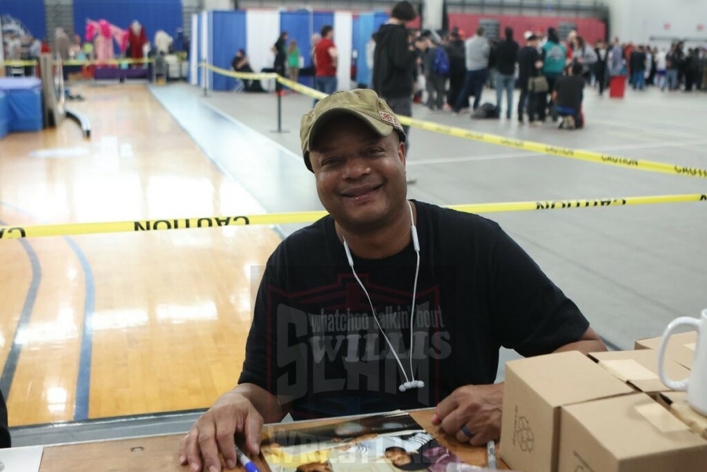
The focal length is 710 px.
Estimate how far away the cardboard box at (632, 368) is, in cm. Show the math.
Edge pixels: (590, 353), (666, 391)
Real span ≈ 13.9 cm
Span in the image = √((666 - 590)² + (391 - 353)²) = 85 px
Depth = focal length · real span / span in the image = 710 · 13.9 / 85 = 116.1 cm
